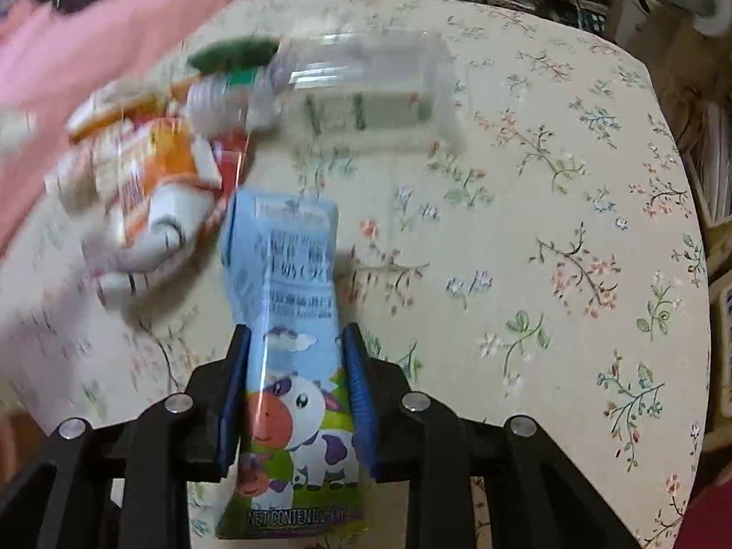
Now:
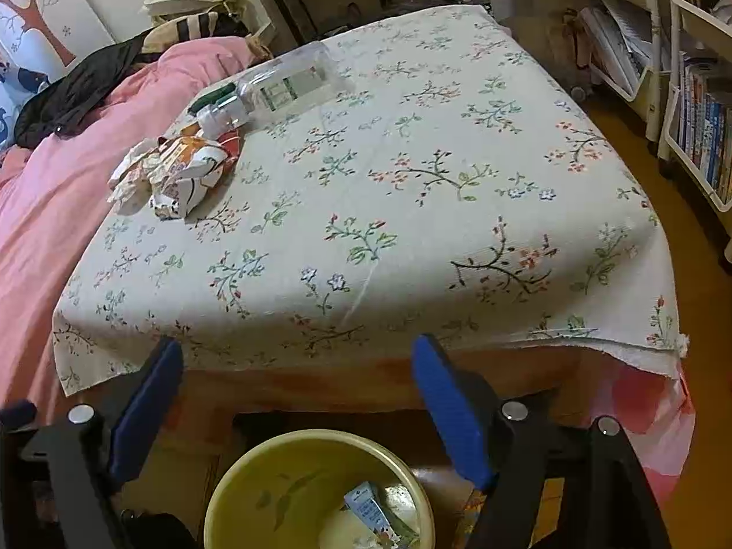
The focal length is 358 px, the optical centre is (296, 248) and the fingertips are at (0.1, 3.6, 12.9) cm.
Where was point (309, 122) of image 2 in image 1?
[369, 194]
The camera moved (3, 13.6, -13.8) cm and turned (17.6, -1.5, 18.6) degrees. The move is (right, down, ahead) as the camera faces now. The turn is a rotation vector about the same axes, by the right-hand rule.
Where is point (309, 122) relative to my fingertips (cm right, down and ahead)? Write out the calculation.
Same point in image 1: (369, 194)
Lens distortion: small
Without the rotation = (369, 194) rotated by (-17.6, 1.5, -18.6) degrees = (375, 281)
Parallax in y = 281 - 122 = 159 px
Pixels from centre = 281 - 248 = 33 px
Depth = (focal length * move down - pixels from centre * move ahead) / parallax = (358 * 13.6 - 33 * (-13.8)) / 159 = (4868.8 - (-455.4)) / 159 = 5324.2 / 159 = 33.5 cm
Right of the camera ≈ 1.3 cm
Down from the camera ≈ -12.4 cm
Offset = (right, down, depth) - fingertips = (1.3, -12.4, 33.5) - (0.1, 3.6, 12.9) = (1.2, -16.0, 20.6) cm
Would the fingertips close on that exact spot? no
